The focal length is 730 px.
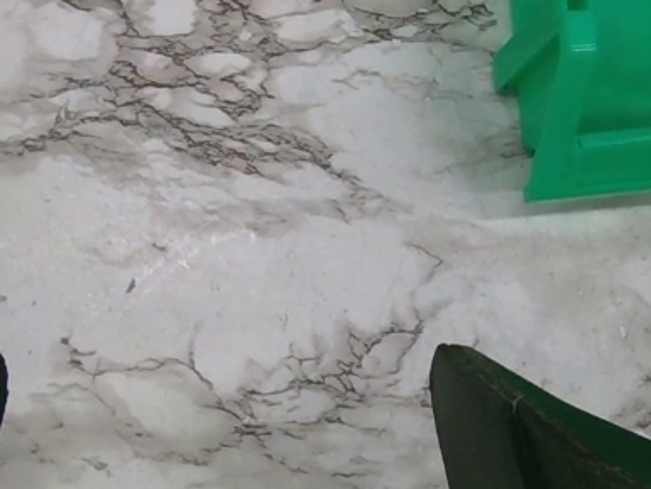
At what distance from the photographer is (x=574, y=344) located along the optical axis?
0.31m

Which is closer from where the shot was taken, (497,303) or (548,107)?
(548,107)

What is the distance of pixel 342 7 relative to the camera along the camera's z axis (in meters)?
0.31

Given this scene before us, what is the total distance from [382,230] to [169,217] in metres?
0.09

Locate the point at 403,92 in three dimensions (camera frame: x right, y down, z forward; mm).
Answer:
(31, -63, 313)

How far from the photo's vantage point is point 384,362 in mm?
302

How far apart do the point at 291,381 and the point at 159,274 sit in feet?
0.23

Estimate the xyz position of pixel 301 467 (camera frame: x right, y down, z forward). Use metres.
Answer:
(-0.010, 0.091, 0.296)

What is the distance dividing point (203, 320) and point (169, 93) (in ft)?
0.32

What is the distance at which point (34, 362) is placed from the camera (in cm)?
29.2

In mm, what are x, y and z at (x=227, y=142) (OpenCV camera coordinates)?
(-42, -42, 306)

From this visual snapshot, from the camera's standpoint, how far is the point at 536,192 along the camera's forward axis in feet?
0.93

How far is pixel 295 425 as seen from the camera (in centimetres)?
29.8

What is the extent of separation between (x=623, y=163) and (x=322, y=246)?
11.6 cm

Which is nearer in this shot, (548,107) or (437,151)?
(548,107)

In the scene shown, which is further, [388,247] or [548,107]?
[388,247]

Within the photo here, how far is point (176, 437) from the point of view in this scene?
294mm

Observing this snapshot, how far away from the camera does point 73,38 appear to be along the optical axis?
0.30 m

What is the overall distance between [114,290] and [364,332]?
4.13 inches

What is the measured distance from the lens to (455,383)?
13.5 centimetres

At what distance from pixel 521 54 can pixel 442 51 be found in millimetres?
43
